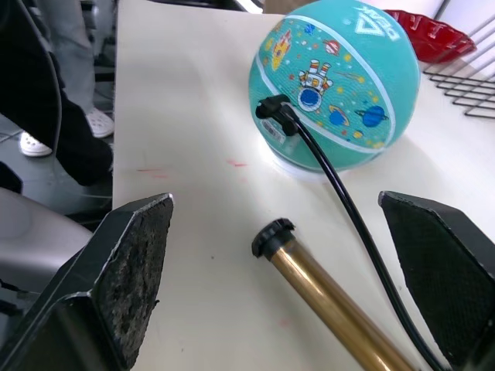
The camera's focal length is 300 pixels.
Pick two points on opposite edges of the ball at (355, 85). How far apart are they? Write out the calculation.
Actual size: about 15.5 cm
Endpoints: (249, 85), (418, 85)
Size in the image = 418 - 249 = 169 px
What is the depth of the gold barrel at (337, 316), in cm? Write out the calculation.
Actual size: about 2.7 cm
Endpoints: (327, 326), (353, 303)
Size in the image = sqrt((353 - 327)^2 + (326 - 303)^2) = 35 px
Depth = focal length * actual size / size in the image = 300 * 2.7 / 35 = 23.1 cm
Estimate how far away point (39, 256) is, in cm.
36.3
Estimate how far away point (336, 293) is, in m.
0.23
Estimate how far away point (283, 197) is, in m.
0.33
